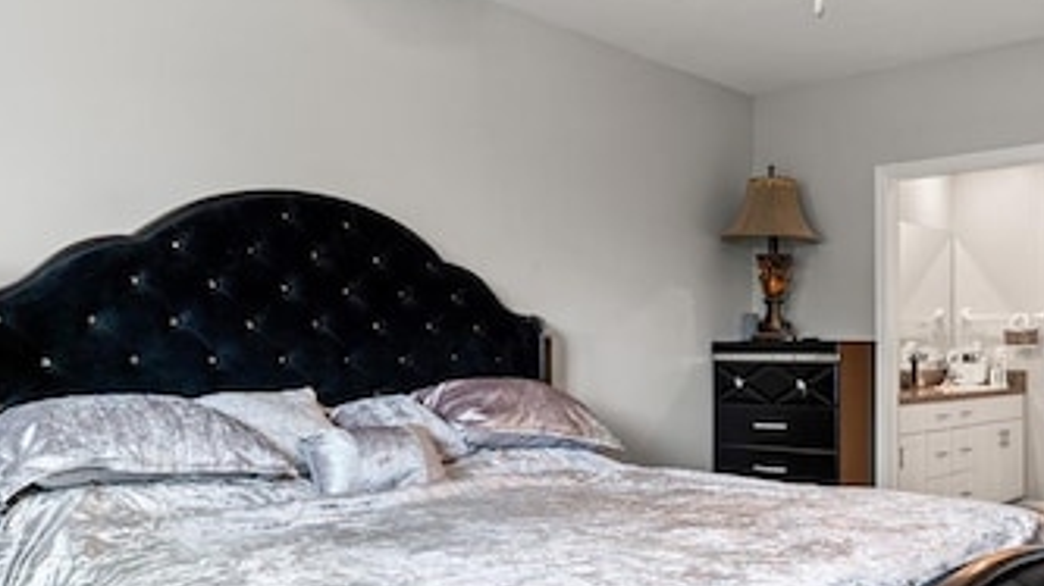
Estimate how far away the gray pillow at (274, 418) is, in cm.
283.5
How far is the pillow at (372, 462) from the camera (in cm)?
267.0
